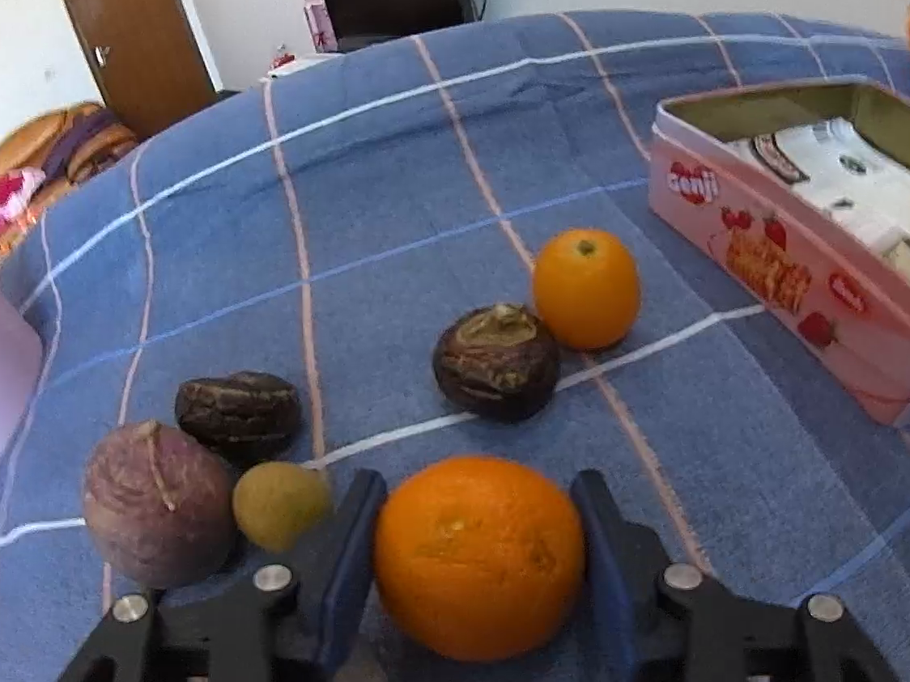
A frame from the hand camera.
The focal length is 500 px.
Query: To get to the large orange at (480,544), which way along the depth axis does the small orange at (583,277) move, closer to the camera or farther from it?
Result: closer
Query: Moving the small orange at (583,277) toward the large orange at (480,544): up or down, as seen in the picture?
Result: down
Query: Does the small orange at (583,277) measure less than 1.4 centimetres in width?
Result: No
